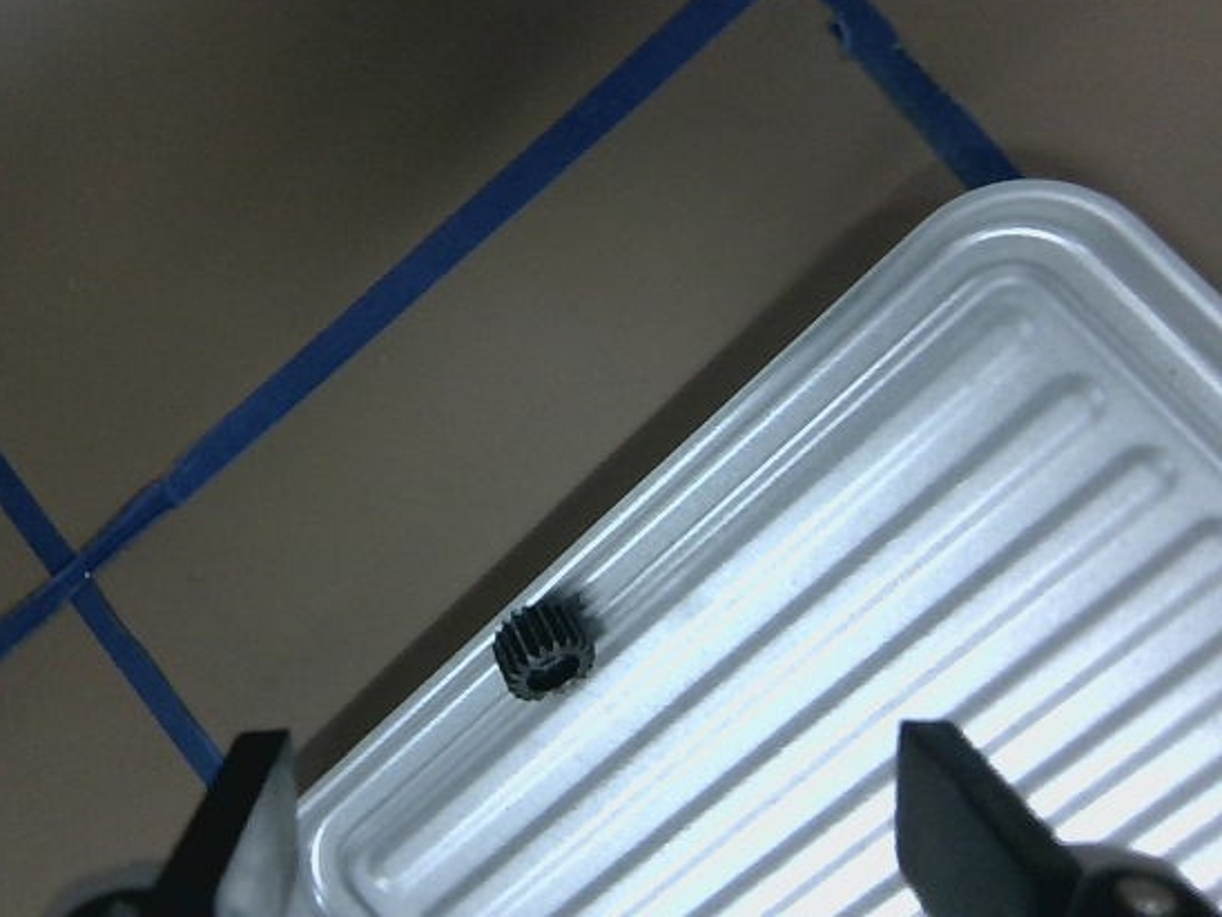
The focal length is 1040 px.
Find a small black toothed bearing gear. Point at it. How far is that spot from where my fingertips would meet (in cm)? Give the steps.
Where the fingertips would meet: at (589, 755), depth ≈ 16.0 cm
Small black toothed bearing gear: at (540, 643), depth ≈ 23.1 cm
Forward = object depth − fingertip depth = 23.1 − 16.0 = 7.1 cm
Right of the fingertips ≈ -0.6 cm
Down from the fingertips ≈ 0.1 cm
Total distance = √(forward² + right² + down²) = √(7.1² + (-0.6)² + 0.1²) = 7.1 cm
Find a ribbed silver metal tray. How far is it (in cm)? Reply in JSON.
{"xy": [951, 514], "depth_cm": 22.5}
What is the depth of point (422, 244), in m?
0.252
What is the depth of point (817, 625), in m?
0.234
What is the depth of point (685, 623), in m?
0.241
